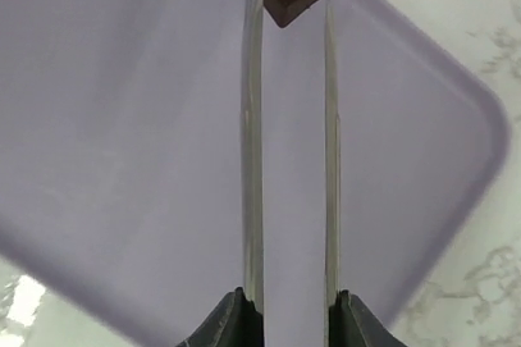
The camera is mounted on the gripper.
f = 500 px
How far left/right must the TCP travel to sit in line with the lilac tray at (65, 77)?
11.4 centimeters to the left or so.
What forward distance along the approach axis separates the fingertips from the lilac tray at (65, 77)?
Around 14.3 centimeters to go.
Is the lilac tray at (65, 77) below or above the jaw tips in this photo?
The lilac tray at (65, 77) appears above the jaw tips in the photo.
